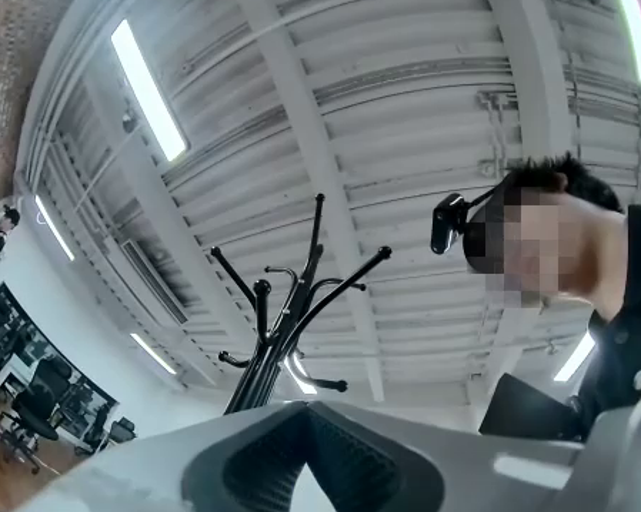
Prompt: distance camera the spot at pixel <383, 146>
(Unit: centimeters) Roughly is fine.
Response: The spot at pixel <383, 146> sits about 155 cm away.

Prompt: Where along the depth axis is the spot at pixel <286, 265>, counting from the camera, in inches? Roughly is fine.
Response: Depth: 88 in.

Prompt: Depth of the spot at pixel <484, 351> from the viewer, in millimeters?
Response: 2255 mm, roughly.

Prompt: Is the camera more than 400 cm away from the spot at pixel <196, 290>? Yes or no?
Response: no

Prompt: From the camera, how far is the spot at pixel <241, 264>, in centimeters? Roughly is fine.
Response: Around 234 cm.

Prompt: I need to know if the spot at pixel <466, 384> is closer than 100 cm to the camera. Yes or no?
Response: no

